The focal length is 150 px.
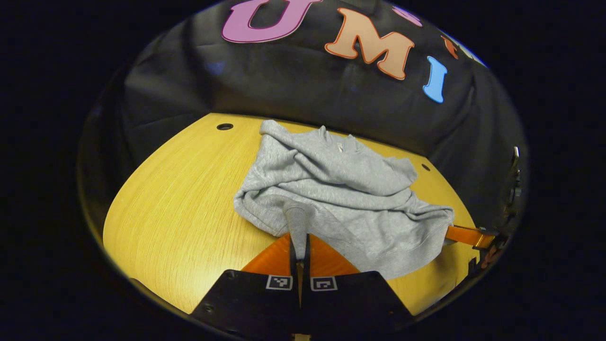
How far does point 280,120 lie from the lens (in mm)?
510

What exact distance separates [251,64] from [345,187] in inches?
19.50

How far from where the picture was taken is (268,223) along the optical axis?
6.40 inches

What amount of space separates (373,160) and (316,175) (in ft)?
0.627

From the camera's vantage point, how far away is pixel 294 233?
0.133 m

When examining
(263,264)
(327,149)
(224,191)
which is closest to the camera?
(263,264)

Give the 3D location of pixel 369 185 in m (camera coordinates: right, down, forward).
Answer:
(0.121, 0.025, 0.258)

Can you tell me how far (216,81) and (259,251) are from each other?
0.575 meters

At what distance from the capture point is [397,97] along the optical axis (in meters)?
0.429

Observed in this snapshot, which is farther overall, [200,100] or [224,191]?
[200,100]

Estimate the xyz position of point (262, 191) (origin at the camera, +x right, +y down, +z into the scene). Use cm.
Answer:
(-6.2, 3.2, 22.5)

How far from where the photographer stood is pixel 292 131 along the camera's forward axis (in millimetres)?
459

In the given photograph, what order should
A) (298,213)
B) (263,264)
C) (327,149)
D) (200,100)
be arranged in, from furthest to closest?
(200,100) > (327,149) > (298,213) > (263,264)

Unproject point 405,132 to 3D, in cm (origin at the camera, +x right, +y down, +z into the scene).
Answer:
(44.4, -20.3, 53.0)

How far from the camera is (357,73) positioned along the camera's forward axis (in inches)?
14.81

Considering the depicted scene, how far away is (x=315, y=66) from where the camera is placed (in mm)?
361

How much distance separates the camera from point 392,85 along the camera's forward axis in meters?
0.396

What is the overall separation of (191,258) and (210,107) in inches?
22.27

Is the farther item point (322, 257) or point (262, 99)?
point (262, 99)

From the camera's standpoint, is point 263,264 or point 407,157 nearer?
point 263,264

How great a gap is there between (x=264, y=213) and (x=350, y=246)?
0.117 metres

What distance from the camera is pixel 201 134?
0.352 meters

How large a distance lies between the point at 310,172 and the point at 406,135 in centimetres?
56.0
